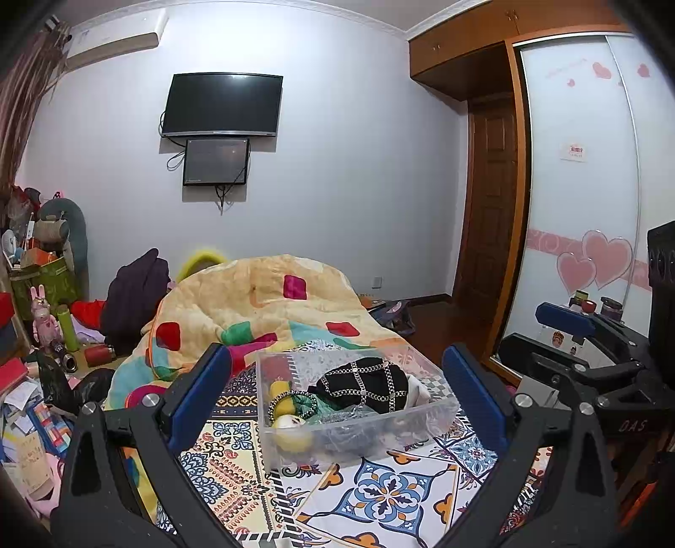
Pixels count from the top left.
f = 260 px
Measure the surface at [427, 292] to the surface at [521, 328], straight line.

Approx. 1.23 metres.

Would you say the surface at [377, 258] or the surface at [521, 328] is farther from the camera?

The surface at [377, 258].

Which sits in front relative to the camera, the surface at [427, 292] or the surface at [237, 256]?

The surface at [237, 256].

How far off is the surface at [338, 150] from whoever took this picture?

Approx. 1.64 metres.

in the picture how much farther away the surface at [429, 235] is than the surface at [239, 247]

Approx. 0.60 metres.

